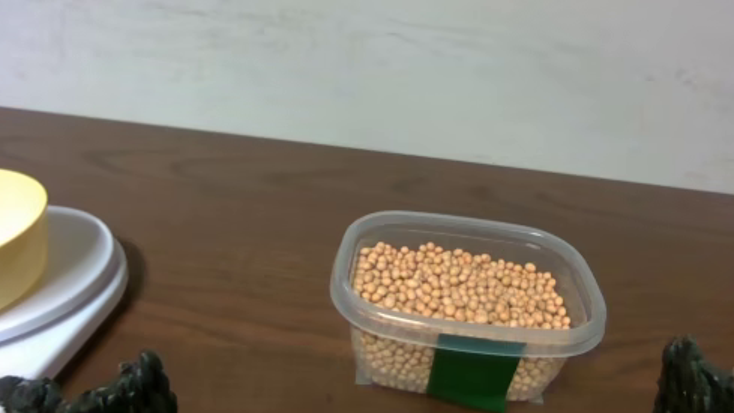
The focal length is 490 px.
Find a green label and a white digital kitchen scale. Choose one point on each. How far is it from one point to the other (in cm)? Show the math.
Green label: pixel (470, 380), depth ≈ 27.9 cm
White digital kitchen scale: pixel (23, 343), depth ≈ 26.4 cm
Offset in the image plane ≈ 24.8 cm
Depth offset = 27.9 - 26.4 = 1.5 cm
Total distance = sqrt(offset in the image plane^2 + depth offset^2) = sqrt(24.8^2 + 1.5^2) = 24.8 cm
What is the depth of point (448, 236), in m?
0.346
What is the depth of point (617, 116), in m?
0.609
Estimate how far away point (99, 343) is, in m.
0.307
